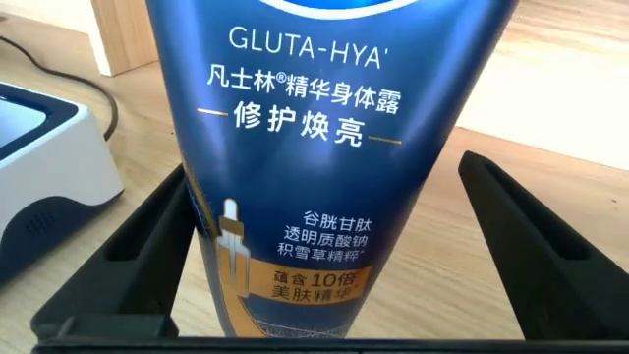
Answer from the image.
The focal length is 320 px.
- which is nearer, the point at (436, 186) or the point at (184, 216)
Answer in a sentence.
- The point at (184, 216) is nearer the lens.
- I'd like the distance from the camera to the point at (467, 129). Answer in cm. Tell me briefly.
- Looks like 36.2 centimeters.
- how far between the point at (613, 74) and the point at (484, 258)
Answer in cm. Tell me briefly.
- Best guess: 23.2 centimeters.
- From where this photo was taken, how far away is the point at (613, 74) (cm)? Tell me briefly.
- Looks like 29.4 centimeters.
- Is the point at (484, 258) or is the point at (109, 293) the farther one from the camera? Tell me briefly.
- Farther: the point at (484, 258)
